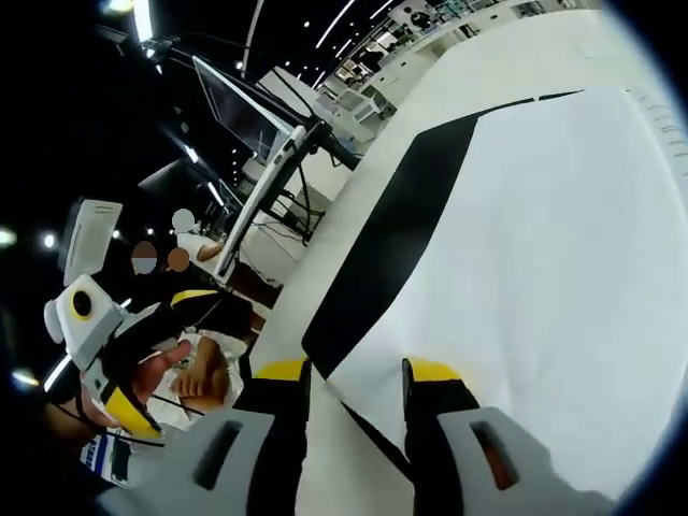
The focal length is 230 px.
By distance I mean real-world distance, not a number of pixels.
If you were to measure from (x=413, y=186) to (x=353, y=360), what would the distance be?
0.17 meters

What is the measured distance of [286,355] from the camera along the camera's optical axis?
246 mm

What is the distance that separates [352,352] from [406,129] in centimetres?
34.5

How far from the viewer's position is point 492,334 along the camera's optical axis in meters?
0.09

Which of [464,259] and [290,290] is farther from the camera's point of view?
[290,290]

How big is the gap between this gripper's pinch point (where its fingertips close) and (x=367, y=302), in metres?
0.07

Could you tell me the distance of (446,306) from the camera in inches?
4.71

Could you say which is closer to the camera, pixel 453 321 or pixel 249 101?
pixel 453 321

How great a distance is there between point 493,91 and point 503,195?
0.20 m

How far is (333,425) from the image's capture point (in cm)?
13.6

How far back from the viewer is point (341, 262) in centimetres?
25.5

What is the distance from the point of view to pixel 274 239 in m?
1.63

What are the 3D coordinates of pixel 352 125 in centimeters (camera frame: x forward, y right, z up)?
(291.5, -1.1, 203.5)

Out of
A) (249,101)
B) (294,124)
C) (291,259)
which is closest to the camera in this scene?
(249,101)

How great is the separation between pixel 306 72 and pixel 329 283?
5.54m

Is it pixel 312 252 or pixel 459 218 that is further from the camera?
pixel 312 252

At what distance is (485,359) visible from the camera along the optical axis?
8.5 cm

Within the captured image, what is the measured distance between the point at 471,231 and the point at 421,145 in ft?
0.58

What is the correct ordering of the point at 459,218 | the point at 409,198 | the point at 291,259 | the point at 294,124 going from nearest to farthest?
the point at 459,218 < the point at 409,198 < the point at 294,124 < the point at 291,259

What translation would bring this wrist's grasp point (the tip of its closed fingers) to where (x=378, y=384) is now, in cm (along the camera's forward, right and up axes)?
(0.0, 1.2, -1.3)

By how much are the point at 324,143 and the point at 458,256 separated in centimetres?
42.7

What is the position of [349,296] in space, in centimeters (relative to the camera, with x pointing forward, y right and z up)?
(20.7, -0.3, -3.0)

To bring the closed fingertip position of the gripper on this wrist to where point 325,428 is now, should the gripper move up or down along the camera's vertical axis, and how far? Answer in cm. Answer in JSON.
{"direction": "down", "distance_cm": 6.4}

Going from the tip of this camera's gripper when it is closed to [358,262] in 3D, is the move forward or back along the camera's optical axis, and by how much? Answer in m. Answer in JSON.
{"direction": "forward", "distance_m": 0.101}

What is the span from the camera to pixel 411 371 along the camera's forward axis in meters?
0.09

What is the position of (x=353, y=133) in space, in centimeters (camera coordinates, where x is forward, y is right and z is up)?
(309.4, 0.6, 198.8)

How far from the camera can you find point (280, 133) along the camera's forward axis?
0.966ft
